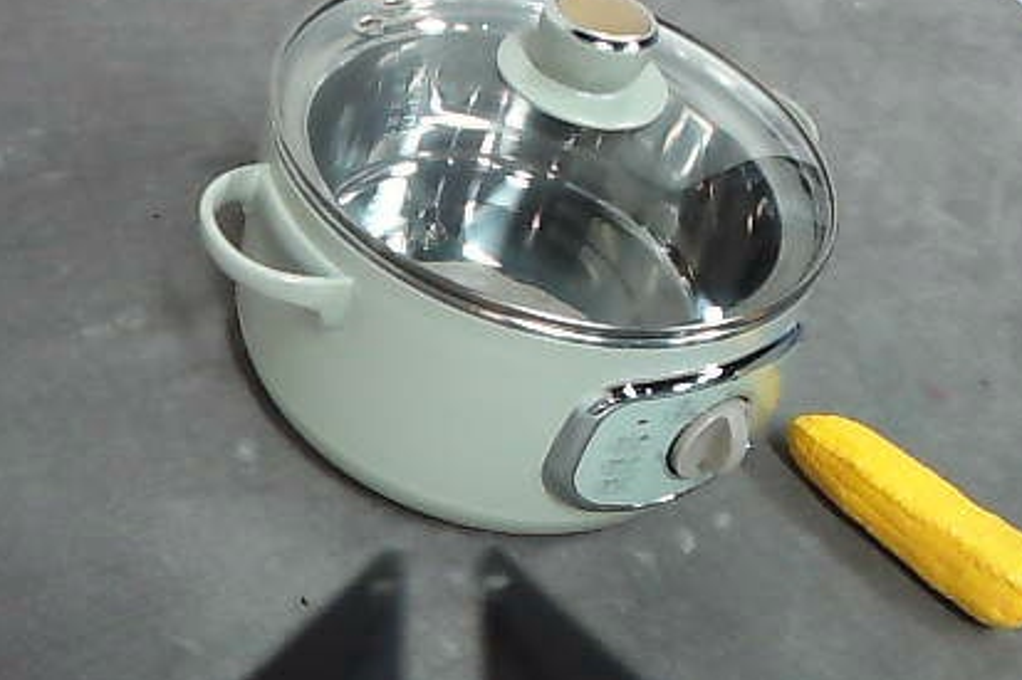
<question>Is the width of the pot @ (397, 396) above 0.39 metres?
[a] No
[b] Yes</question>
<answer>[a]</answer>
<question>Please tell me whether the lid @ (449, 139) or the pot @ (397, 396) is farther from the camera.
[a] the lid
[b] the pot</question>
<answer>[a]</answer>
